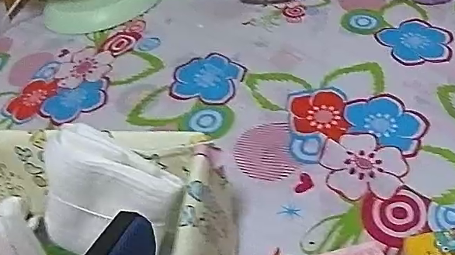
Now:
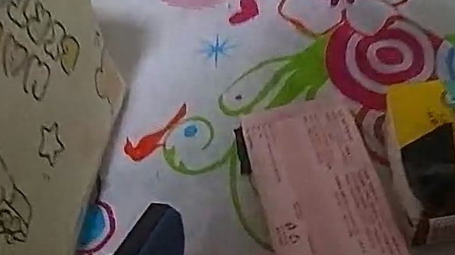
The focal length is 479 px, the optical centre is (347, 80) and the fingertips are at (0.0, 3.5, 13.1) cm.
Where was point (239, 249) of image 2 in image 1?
out of view
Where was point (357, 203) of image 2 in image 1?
out of view
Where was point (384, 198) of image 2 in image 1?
out of view
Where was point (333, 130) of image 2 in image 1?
out of view
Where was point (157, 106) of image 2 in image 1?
[259, 249]
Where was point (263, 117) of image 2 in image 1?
out of view
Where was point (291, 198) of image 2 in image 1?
out of view
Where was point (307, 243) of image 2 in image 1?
out of view
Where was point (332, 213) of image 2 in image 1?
out of view
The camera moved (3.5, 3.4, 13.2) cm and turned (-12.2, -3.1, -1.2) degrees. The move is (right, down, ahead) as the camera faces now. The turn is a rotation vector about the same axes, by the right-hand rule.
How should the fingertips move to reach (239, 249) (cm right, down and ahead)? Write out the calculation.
Same point in image 1: out of view, so can't triangulate
Depth by eye ≈ 14.5 cm
Right of the camera ≈ -3.5 cm
Down from the camera ≈ 5.5 cm
Offset = (right, down, depth) − fingertips = (-3.5, 5.5, 14.5) − (0.0, 3.5, 13.1) = (-3.5, 2.0, 1.4) cm
Would closing now pinch that exact spot? no
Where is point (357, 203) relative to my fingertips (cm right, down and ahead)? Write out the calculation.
Same point in image 1: out of view, so can't triangulate
Depth by eye ≈ 14.7 cm
Right of the camera = (x − centre x) × depth / focal length = (357 − 347) × 14.7 / 479 = 0.3 cm
Down from the camera = (y − centre y) × depth / focal length = (203 − 80) × 14.7 / 479 = 3.8 cm
Offset = (right, down, depth) − fingertips = (0.3, 3.8, 14.7) − (0.0, 3.5, 13.1) = (0.3, 0.3, 1.6) cm
Would closing now pinch that exact spot? maybe
